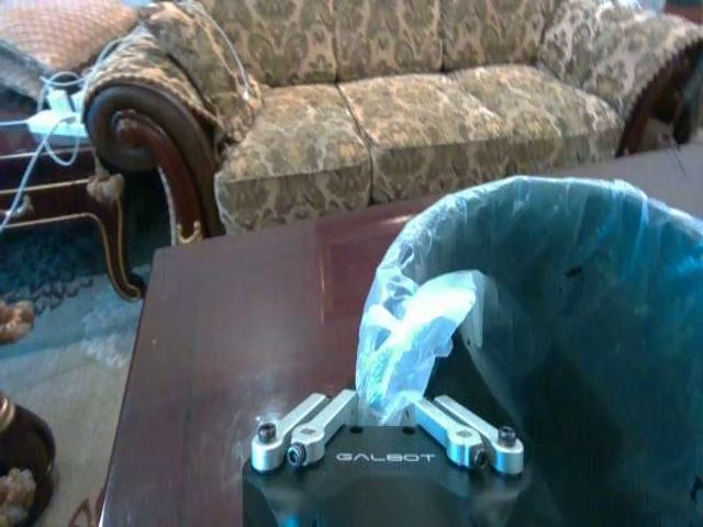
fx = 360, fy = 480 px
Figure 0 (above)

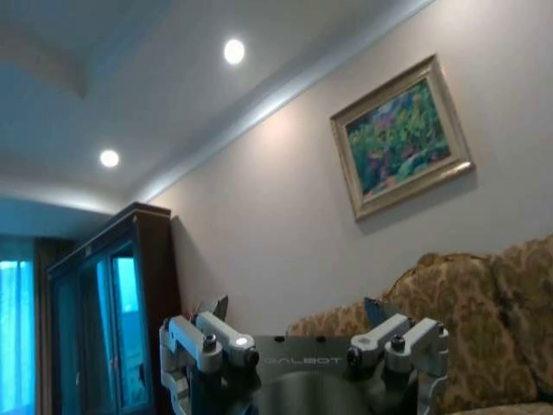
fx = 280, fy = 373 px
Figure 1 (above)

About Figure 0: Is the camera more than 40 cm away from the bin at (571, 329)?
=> No
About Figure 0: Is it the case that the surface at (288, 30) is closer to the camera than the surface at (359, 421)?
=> No
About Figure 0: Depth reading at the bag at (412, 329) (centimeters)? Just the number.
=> 18.8
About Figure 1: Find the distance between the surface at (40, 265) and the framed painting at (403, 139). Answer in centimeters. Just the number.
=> 401.6
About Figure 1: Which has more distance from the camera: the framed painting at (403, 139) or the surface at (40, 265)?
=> surface at (40, 265)
